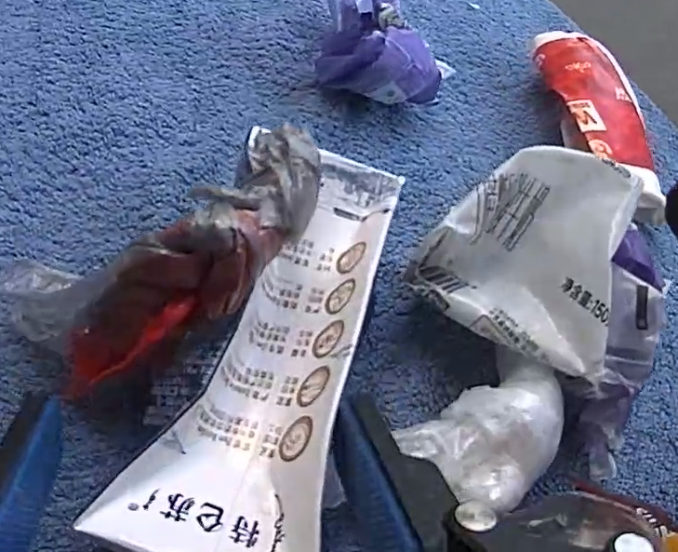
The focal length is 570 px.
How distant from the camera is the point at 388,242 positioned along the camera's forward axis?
0.212 metres

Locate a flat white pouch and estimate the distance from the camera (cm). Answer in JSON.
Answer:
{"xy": [263, 374], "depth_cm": 12.5}

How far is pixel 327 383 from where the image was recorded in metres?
0.126

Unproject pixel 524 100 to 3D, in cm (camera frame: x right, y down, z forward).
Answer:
(10.8, -9.4, 29.9)

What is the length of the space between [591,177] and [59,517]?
18.0 centimetres

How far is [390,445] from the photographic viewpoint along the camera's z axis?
10.4 centimetres

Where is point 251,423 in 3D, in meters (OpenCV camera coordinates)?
(-0.018, 0.032, 0.119)

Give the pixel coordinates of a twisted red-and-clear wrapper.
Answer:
(170, 262)

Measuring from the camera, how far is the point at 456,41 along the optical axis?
31.6cm

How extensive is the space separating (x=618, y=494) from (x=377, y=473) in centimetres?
13.0

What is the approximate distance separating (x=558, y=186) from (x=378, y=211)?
60 mm

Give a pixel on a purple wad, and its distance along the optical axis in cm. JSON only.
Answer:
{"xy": [370, 39], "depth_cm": 22.3}

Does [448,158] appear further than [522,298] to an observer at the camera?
Yes

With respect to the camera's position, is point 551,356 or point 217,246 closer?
point 217,246

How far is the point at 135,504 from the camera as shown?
106 millimetres

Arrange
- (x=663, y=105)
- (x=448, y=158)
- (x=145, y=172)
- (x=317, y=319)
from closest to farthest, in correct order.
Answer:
(x=317, y=319) < (x=145, y=172) < (x=448, y=158) < (x=663, y=105)

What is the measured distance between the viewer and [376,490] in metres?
0.096

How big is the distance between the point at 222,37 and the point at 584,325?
210mm

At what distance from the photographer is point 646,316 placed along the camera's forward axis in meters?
0.159

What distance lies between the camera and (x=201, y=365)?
131 millimetres

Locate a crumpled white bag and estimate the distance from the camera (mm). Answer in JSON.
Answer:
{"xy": [533, 253], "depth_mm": 164}
